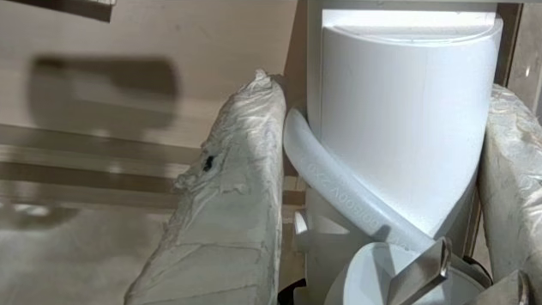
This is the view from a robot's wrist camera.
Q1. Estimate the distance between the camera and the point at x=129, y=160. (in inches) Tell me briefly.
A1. 26.9 inches.

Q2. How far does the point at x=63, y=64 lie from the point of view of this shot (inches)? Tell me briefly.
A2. 26.3 inches.

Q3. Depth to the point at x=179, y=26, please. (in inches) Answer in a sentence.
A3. It's 27.8 inches away.

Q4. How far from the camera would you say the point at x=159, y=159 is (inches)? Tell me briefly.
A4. Approximately 28.3 inches.

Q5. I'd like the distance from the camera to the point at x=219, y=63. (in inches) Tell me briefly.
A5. Around 28.9 inches.

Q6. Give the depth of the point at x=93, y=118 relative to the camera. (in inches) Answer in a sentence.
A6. I'd say 27.2 inches.

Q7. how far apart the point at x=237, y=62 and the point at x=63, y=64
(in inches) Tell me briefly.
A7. roughly 8.3 inches

